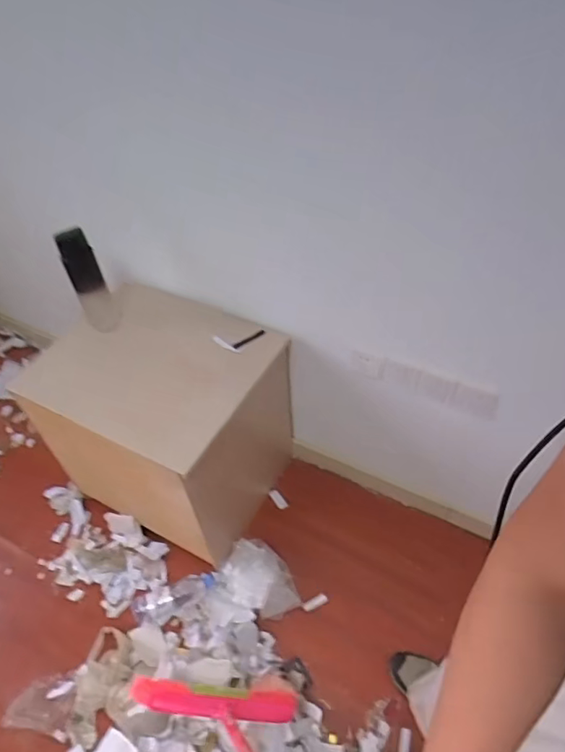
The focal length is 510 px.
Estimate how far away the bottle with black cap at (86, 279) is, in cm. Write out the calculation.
Edges: (66, 230), (111, 331)
True span ≈ 26.9 cm
Span in the image = √((111 - 66)² + (331 - 230)²) = 111 px
Distance = focal length · true span / span in the image = 510 · 26.9 / 111 = 123.6 cm
